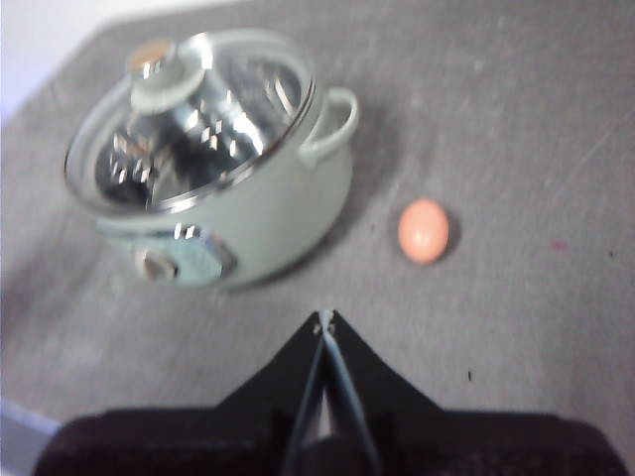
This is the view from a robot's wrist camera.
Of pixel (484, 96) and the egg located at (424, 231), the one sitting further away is pixel (484, 96).
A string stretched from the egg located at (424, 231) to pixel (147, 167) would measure 29.8 centimeters.
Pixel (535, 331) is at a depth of 33.4 centimeters.
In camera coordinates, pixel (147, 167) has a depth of 47.6 centimeters.
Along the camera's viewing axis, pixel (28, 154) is 72.4 centimeters out.
